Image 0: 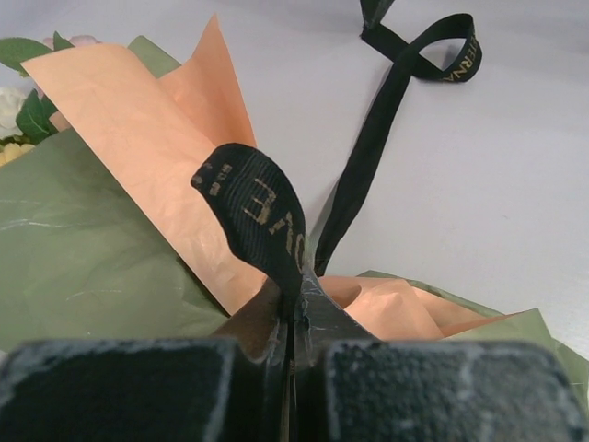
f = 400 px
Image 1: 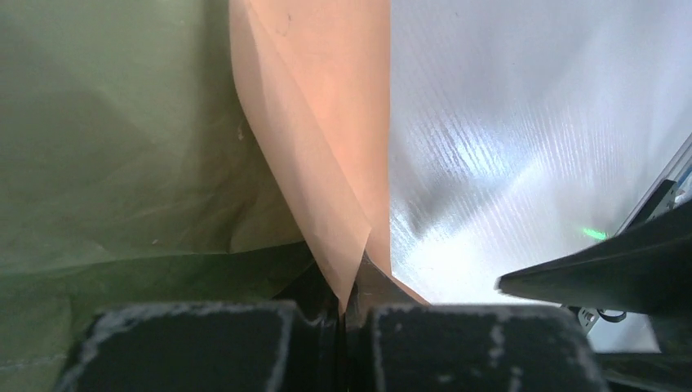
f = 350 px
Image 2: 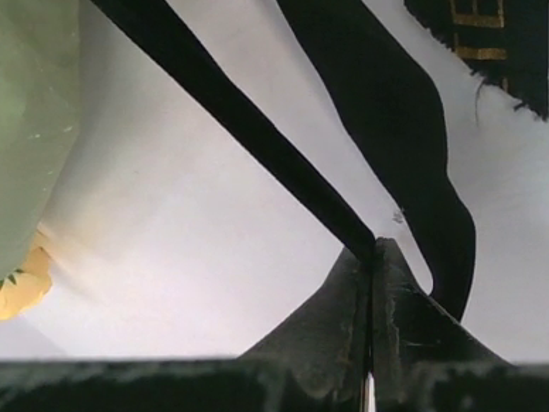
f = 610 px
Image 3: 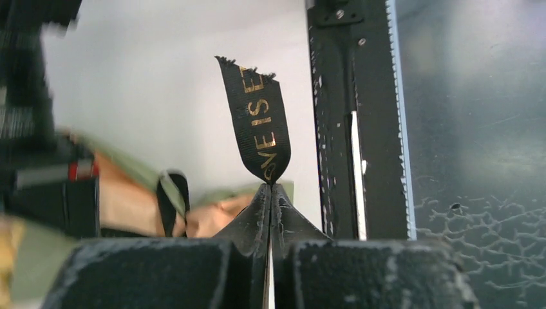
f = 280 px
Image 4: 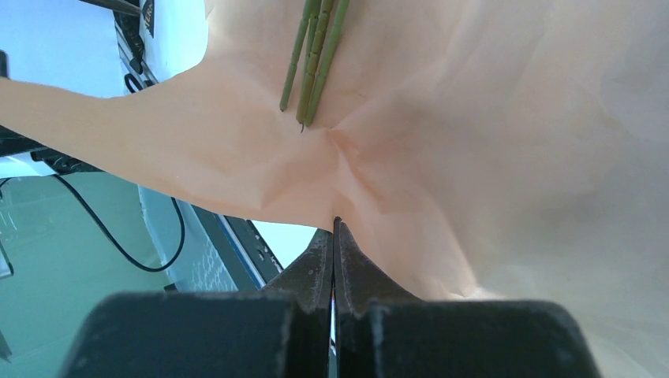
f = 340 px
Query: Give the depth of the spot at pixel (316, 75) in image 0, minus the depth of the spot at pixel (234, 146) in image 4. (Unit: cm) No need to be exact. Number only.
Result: 20
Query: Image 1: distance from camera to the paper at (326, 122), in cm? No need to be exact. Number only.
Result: 14
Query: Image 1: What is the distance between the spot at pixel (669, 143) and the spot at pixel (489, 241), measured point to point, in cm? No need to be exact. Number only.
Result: 30
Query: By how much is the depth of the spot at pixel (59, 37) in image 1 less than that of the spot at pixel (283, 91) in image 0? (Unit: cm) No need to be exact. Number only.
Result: 30
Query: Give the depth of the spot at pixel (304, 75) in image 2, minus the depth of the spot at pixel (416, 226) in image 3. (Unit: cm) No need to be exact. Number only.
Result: -26
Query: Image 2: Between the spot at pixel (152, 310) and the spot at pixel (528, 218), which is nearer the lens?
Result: spot at pixel (528, 218)
